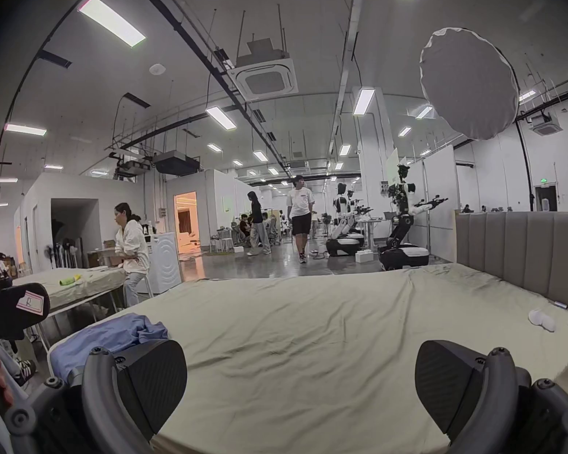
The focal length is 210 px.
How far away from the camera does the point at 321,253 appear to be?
457.5 cm

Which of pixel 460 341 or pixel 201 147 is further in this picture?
pixel 201 147

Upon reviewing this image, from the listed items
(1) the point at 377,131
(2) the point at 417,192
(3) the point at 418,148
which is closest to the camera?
(2) the point at 417,192

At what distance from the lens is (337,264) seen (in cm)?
368.3

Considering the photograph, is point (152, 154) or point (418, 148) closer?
point (152, 154)

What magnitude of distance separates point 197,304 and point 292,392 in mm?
726

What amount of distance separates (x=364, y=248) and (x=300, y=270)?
1701 millimetres

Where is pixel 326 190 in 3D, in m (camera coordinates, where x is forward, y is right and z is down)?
(8.308, 1.741, -1.511)

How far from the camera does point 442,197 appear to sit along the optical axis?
2.597 meters

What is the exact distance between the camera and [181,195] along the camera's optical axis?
7862mm

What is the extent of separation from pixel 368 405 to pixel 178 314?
82.0 centimetres

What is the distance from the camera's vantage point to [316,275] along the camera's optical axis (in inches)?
122.90

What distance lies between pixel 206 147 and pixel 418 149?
10.009 m

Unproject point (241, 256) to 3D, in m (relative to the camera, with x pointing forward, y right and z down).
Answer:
(5.842, -1.231, 0.822)

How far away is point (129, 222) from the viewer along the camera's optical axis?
5.733 ft

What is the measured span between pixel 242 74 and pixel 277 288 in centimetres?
338.2

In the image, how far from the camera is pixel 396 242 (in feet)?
8.561

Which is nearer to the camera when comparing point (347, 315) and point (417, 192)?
point (347, 315)

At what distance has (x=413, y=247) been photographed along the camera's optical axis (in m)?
2.651

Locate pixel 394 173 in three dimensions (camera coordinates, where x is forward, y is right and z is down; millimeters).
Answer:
(3870, 2285, -1164)

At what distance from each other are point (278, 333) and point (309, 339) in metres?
0.104

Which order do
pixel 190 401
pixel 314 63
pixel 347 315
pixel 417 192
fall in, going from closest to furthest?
pixel 190 401
pixel 347 315
pixel 417 192
pixel 314 63

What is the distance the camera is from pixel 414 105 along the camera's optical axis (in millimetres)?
6171
